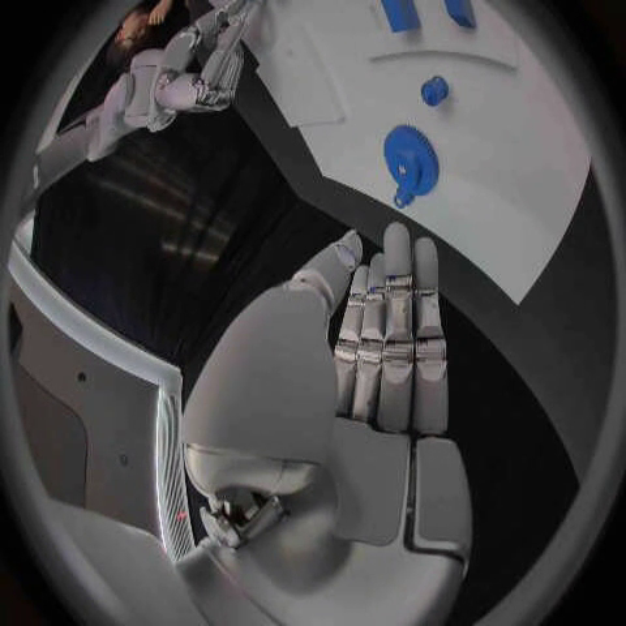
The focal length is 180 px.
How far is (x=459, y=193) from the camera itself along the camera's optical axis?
0.114 metres

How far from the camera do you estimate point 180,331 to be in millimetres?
1202

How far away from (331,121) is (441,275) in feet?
0.768

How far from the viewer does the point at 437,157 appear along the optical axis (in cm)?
10.8

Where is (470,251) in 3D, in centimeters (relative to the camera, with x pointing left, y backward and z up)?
(-16.5, -14.4, 5.4)

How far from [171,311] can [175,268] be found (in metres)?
0.318

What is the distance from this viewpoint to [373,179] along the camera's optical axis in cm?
21.3

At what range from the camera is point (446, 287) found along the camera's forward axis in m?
0.238

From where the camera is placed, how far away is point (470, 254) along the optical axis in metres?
0.148

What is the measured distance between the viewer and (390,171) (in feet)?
0.496

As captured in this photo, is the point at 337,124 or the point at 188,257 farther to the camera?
the point at 188,257

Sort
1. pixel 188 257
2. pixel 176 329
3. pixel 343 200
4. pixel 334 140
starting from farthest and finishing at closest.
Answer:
pixel 176 329
pixel 188 257
pixel 343 200
pixel 334 140

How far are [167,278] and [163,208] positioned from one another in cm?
39.2

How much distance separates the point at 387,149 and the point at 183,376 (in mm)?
1777

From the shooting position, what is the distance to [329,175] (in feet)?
1.031

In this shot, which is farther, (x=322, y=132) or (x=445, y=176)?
(x=322, y=132)

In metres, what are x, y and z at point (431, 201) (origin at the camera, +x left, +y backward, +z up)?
(-0.123, -0.153, 0.097)

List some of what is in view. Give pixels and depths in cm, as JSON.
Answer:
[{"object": "gear", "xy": [407, 155], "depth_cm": 11.8}]
